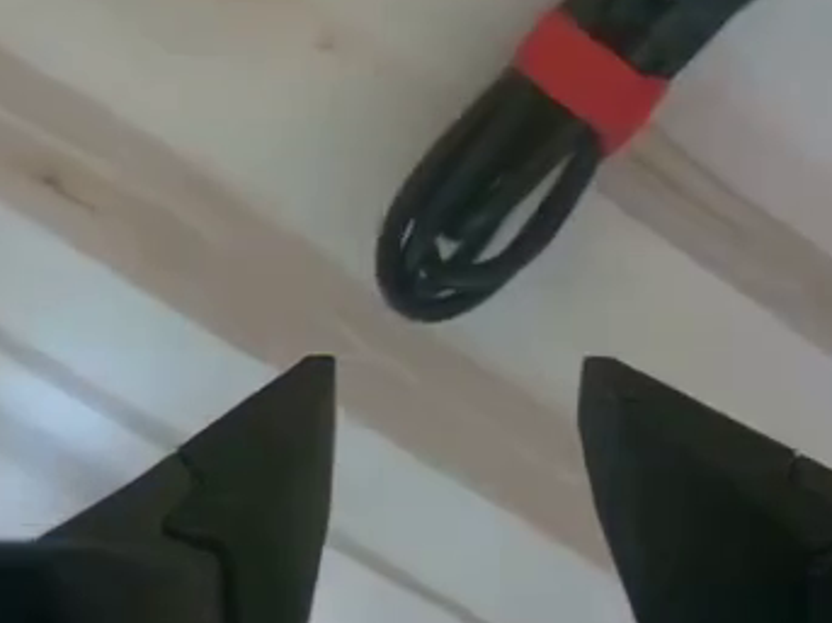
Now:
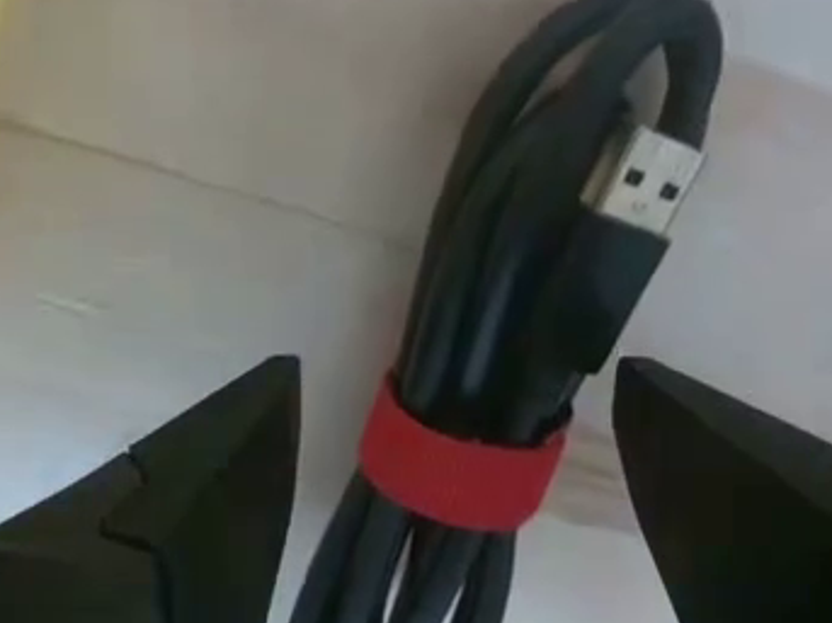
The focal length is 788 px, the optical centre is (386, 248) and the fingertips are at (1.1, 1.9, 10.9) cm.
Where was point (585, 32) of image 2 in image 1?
out of view
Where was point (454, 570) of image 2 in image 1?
[556, 149]
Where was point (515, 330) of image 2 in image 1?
out of view
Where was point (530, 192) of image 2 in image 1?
out of view
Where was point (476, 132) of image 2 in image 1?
out of view
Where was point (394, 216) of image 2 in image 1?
out of view
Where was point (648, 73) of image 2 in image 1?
out of view
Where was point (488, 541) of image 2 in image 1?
[585, 147]
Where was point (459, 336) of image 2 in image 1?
out of view
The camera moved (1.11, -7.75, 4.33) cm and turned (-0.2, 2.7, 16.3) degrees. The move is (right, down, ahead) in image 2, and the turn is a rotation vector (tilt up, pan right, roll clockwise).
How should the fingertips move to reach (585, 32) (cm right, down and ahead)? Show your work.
Match in image 1: out of view, so can't triangulate
Estimated depth ≈ 10.8 cm
Right of the camera = (x - centre x) · depth / focal length = (585 - 386) · 10.8 / 788 = 2.7 cm
Down from the camera = (y - centre y) · depth / focal length = (32 - 248) · 10.8 / 788 = -3.0 cm
Offset = (right, down, depth) - fingertips = (2.7, -3.0, 10.8) - (1.1, 1.9, 10.9) = (1.6, -4.9, -0.1) cm
If I closed now, would that point be between the fingertips? no
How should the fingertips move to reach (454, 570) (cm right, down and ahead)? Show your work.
Match in image 1: (556, 149)
Lens distortion: small
Corrected for the turn = (556, 149) rotated by (0.2, -2.7, -16.3) degrees = (483, 109)
Disparity in y = 109 - 570 = -461 px
Pixels from centre = 109 - 248 = -139 px
Depth = (focal length · move down - pixels from centre · move ahead) / disparity = (788 · (-7.75) - (-139) · 4.33) / (-461) = (-6107 - (-601.87)) / (-461) = -5505.13 / (-461) = 11.9 cm
Right of the camera = (x - centre x) · depth / focal length = (454 - 386) · 11.9 / 788 = 1.0 cm
Down from the camera = (y - centre y) · depth / focal length = (570 - 248) · 11.9 / 788 = 4.9 cm
Offset = (right, down, depth) - fingertips = (1.0, 4.9, 11.9) - (1.1, 1.9, 10.9) = (-0.1, 3.0, 1.0) cm
If I closed now, would that point be between the fingertips? no
